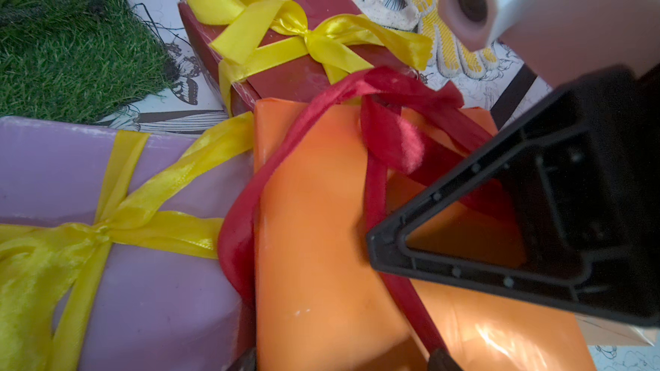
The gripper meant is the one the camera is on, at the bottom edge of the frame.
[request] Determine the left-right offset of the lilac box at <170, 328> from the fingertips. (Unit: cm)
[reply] Left by 7.7 centimeters
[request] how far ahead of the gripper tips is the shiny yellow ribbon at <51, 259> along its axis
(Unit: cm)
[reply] 2.3 centimeters
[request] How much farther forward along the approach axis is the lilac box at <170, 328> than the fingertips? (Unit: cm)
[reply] 1.6 centimeters
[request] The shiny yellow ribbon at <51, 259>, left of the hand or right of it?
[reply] Left
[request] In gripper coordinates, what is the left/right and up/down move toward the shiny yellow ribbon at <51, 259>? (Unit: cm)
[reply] Left by 12.2 centimeters, then up by 2.8 centimeters
